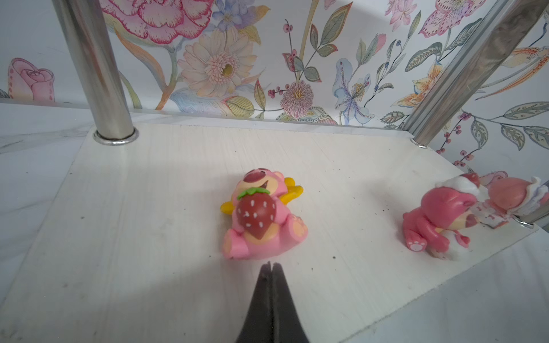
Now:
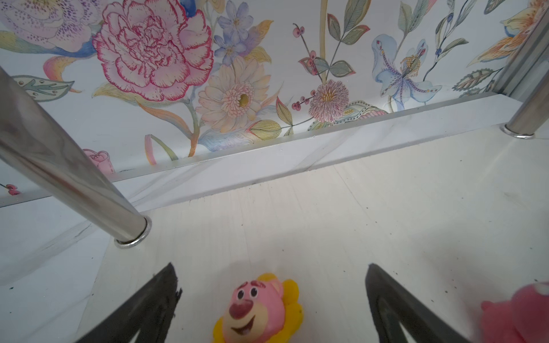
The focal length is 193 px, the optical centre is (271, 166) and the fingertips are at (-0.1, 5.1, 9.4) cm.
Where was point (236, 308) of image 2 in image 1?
[252, 175]
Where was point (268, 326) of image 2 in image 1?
[278, 190]
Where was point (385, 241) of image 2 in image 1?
[346, 180]
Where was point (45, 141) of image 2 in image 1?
out of view
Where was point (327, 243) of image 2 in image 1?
[306, 174]
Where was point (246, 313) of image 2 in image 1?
[261, 178]
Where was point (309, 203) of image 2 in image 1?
[291, 149]
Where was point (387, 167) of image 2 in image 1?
[345, 142]
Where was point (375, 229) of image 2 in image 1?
[338, 173]
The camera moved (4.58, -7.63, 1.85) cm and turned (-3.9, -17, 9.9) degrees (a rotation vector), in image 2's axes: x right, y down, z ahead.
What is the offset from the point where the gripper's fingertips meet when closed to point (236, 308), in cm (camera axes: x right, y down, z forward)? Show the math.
Match in image 1: (252, 175)
Lens distortion: small
With the camera's turn undone = (252, 175) rotated by (3.9, 17, -9.9) degrees = (310, 160)
Parallax in y = 160 - 308 = -148 px
Pixels from centre = 160 - 166 = -6 px
Depth = (focal length × move down - pixels from centre × move ahead) / parallax = (193 × (-7.63) - (-6) × 1.85) / (-148) = (-1472.59 - (-11.1)) / (-148) = -1461.49 / (-148) = 9.9 cm
Right of the camera ≈ -1.8 cm
Down from the camera ≈ 6.8 cm
Offset = (right, down, depth) - fingertips = (-1.8, 6.8, 9.9) - (-0.1, 5.1, 9.4) = (-1.7, 1.7, 0.5) cm
Between the fingers? maybe
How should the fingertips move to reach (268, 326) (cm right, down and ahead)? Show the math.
Match in image 1: (278, 190)
Lens distortion: small
With the camera's turn undone = (278, 190) rotated by (3.9, 17, -9.9) degrees = (340, 171)
Parallax in y = 171 - 326 = -155 px
Pixels from centre = 171 - 166 = 5 px
Depth = (focal length × move down - pixels from centre × move ahead) / parallax = (193 × (-7.63) - 5 × 1.85) / (-155) = (-1472.59 - 9.25) / (-155) = -1481.84 / (-155) = 9.6 cm
Right of the camera ≈ -0.2 cm
Down from the camera ≈ 7.4 cm
Offset = (right, down, depth) - fingertips = (-0.2, 7.4, 9.6) - (-0.1, 5.1, 9.4) = (-0.1, 2.3, 0.2) cm
Between the fingers? no
